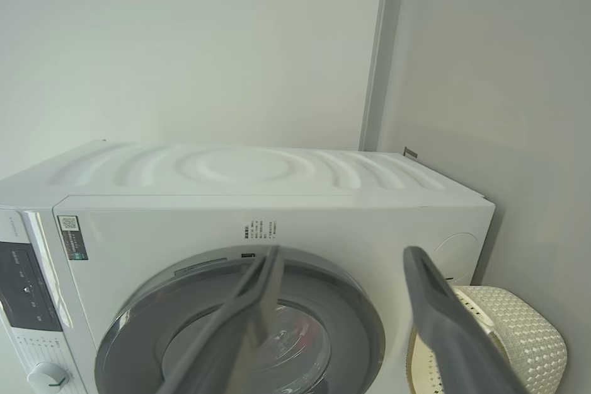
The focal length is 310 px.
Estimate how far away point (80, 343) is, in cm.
45.3
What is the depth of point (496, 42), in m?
0.583
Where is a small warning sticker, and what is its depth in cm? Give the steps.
Pixel: (70, 224)
Edges: (66, 215), (78, 260)
Span in the image = √((78 − 66)² + (260 − 215)²) = 47 px
Actual span ≈ 6.2 cm
Depth = focal length × actual span ÷ span in the image = 310 × 6.2 ÷ 47 = 40.9 cm
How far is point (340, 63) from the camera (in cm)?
94.3
